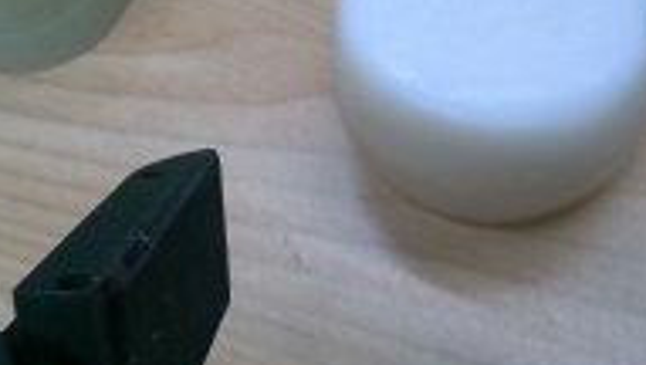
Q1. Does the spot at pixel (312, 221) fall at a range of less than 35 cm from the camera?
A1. Yep.

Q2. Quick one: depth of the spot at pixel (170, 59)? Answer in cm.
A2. Roughly 19.2 cm.

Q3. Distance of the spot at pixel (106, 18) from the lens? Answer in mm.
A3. I'd estimate 198 mm.

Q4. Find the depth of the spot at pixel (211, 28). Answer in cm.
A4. Close to 19.6 cm.

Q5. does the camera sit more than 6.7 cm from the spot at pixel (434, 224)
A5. Yep.

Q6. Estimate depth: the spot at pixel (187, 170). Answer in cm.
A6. The depth is 8.9 cm.

